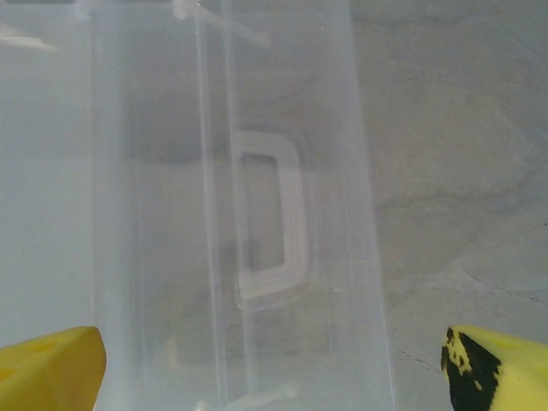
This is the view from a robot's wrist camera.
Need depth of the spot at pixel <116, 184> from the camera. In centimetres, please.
28.8
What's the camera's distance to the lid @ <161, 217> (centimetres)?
28.8
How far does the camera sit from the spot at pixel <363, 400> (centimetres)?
28.4
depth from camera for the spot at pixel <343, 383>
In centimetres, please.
28.4
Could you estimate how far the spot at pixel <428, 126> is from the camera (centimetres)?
32.3
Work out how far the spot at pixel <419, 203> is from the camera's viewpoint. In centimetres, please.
31.2
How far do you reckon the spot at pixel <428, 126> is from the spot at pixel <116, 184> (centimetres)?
27.2
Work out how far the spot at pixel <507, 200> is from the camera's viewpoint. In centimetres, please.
32.0
